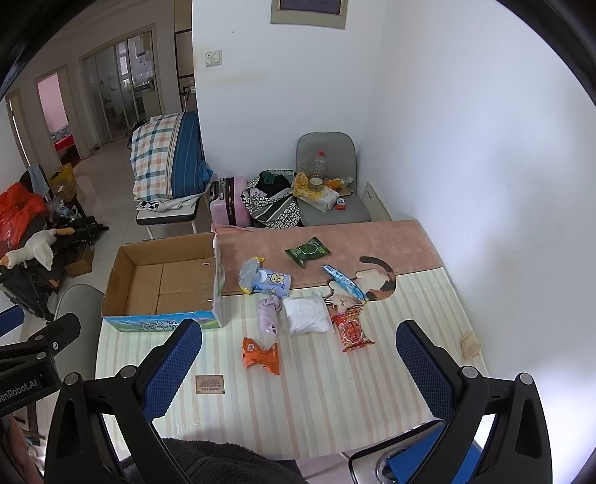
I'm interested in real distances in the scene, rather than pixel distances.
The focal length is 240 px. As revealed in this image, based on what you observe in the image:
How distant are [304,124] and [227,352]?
1.267 meters

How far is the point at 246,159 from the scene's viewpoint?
4.654 ft

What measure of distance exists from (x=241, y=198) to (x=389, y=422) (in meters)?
1.256

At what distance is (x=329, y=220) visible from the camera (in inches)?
51.93

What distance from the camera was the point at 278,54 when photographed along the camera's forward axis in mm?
946

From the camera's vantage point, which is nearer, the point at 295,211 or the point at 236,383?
the point at 236,383

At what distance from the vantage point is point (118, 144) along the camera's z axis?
3.148 m

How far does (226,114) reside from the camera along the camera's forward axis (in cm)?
117.3

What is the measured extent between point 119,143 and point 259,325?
15.164 feet

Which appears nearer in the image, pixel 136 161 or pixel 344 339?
pixel 344 339

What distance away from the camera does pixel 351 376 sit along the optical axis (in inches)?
20.07

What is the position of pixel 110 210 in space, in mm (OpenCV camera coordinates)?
(-2043, -380, 1946)

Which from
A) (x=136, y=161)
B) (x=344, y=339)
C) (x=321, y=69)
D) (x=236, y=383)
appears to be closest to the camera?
(x=236, y=383)

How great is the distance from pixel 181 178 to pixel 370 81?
4.135 feet

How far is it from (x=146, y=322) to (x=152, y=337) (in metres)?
0.081

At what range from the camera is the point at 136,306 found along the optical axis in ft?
1.889

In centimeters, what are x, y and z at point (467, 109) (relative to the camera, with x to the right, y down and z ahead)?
(56.1, -44.8, 53.2)

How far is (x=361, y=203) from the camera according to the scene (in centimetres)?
145.0

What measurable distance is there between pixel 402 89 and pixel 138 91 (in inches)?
173.28

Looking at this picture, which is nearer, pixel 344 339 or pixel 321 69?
pixel 344 339

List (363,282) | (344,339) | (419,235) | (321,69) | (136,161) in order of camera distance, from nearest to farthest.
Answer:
(344,339) → (363,282) → (419,235) → (321,69) → (136,161)

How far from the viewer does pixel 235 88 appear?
1.059 m

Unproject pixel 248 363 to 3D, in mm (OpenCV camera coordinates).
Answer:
(-120, 290, 502)
